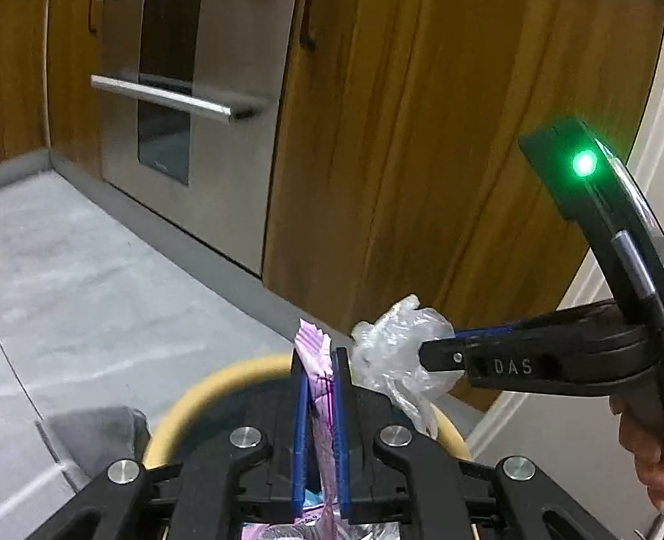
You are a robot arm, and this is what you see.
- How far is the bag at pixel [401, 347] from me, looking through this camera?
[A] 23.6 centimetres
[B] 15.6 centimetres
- A
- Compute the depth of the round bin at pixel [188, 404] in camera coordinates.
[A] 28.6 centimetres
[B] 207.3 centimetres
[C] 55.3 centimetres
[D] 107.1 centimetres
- A
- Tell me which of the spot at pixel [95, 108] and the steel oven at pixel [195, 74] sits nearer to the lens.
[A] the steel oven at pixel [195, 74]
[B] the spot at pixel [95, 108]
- A
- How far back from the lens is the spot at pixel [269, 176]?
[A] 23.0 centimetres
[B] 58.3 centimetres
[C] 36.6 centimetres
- B
